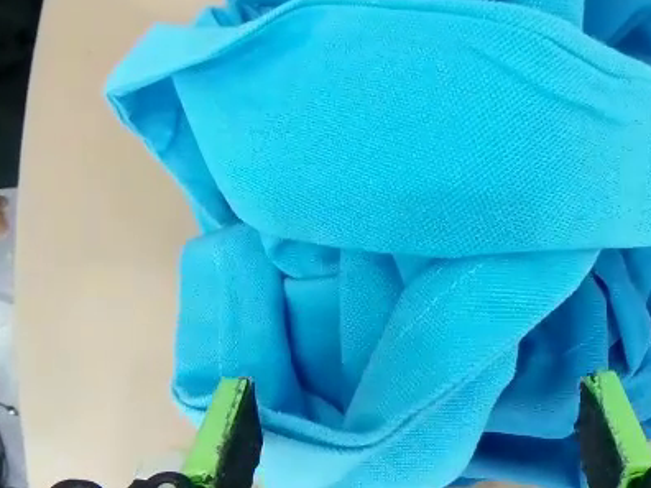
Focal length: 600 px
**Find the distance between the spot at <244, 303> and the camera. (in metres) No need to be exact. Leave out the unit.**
0.21

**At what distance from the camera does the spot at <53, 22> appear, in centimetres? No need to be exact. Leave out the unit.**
34

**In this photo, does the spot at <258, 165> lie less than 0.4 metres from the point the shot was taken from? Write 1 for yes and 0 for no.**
1

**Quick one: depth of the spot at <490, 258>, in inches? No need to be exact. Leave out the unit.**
6

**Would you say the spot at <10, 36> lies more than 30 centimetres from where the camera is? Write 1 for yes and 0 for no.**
1

